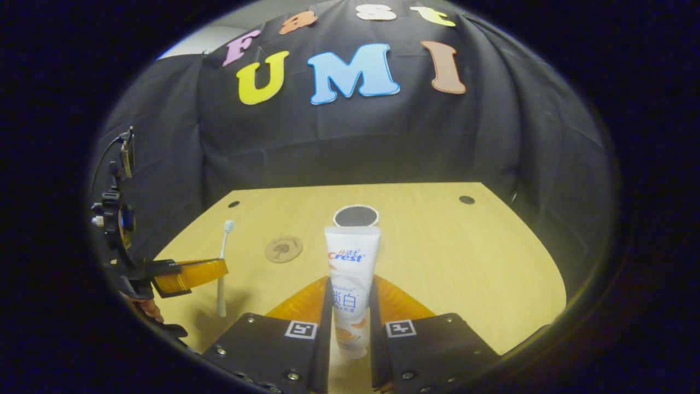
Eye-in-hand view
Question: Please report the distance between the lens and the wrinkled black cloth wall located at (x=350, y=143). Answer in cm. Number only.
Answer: 65.0

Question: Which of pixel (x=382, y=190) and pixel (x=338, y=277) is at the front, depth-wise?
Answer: pixel (x=338, y=277)

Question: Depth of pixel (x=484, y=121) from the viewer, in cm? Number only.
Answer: 48.1

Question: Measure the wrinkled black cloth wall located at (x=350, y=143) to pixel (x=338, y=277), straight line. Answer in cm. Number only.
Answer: 62.5

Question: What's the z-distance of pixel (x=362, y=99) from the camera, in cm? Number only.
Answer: 55.4

